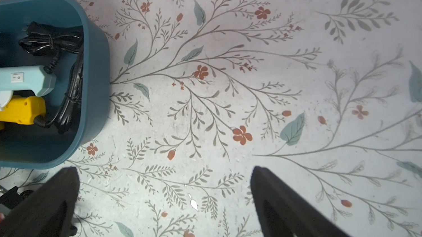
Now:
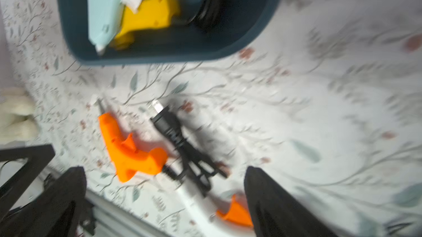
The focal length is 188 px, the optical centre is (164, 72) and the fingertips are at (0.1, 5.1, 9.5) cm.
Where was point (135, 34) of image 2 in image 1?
[4, 123]
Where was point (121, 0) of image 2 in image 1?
out of view
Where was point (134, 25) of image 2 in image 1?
[0, 118]
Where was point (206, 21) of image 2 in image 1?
[61, 125]
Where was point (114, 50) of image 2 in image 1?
out of view
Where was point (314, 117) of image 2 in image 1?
[130, 204]
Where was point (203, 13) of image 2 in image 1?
[59, 118]
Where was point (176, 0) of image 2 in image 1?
[40, 104]
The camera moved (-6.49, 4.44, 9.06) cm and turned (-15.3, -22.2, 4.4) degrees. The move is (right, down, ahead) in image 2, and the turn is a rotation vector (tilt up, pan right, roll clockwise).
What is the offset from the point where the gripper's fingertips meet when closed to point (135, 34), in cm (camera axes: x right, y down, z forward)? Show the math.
In image 1: (4, 123)
Lens distortion: small, but non-square pixels can throw off triangulation
Estimated depth: about 25.2 cm
Right of the camera: about -3.9 cm
Down from the camera: about -4.7 cm
From the fingertips = (right, down, depth) - fingertips = (-3.9, -4.7, 25.2) - (0.1, 5.1, 9.5) = (-4.0, -9.8, 15.7) cm
Would the fingertips close on that exact spot? no
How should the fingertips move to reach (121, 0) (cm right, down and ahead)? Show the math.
In image 1: out of view, so can't triangulate
Estimated depth: about 20.5 cm
Right of the camera: about -4.7 cm
Down from the camera: about -7.3 cm
From the fingertips = (right, down, depth) - fingertips = (-4.7, -7.3, 20.5) - (0.1, 5.1, 9.5) = (-4.8, -12.4, 11.0) cm
Would the fingertips close on that exact spot? no
